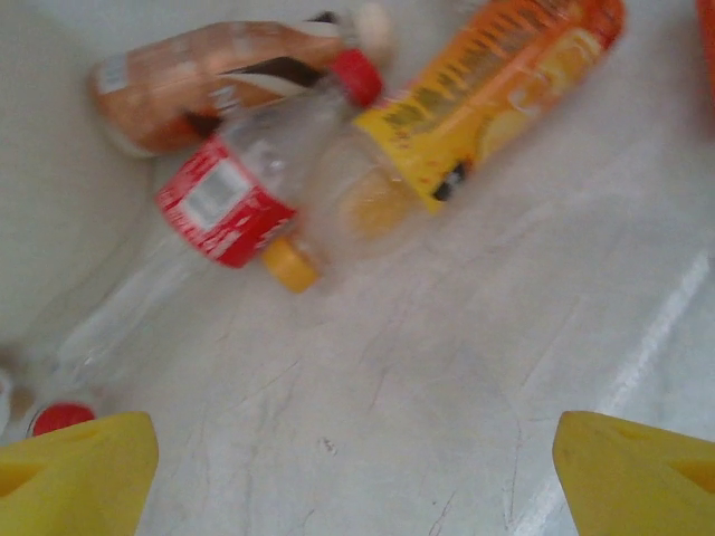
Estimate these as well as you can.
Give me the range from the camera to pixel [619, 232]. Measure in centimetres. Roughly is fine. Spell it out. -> Twenty-three centimetres.
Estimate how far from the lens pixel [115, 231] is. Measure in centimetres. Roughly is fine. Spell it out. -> Twenty-six centimetres.
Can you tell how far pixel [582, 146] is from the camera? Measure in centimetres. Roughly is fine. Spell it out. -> Twenty-three centimetres.
